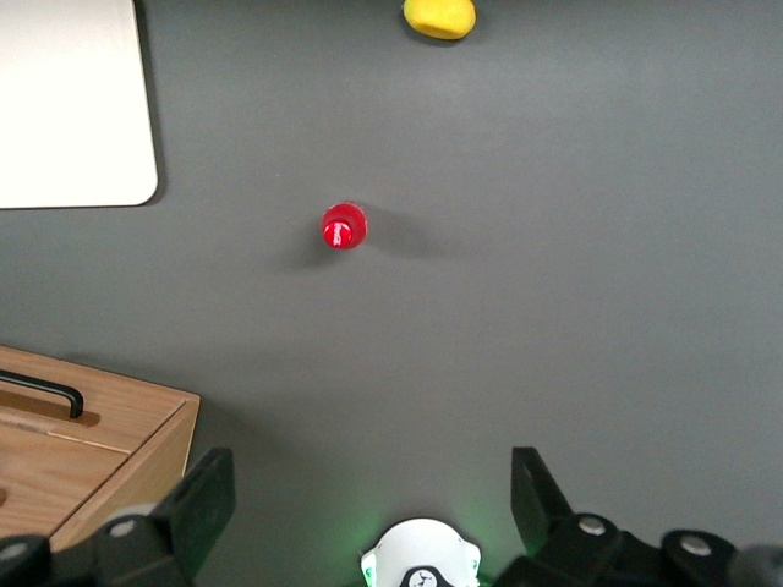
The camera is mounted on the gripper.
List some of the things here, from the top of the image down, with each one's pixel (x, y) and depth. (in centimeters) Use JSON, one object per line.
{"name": "silver laptop", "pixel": [75, 125], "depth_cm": 58.2}
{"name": "red bottle", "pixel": [344, 225], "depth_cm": 46.9}
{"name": "wooden drawer box", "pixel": [61, 476], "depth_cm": 47.9}

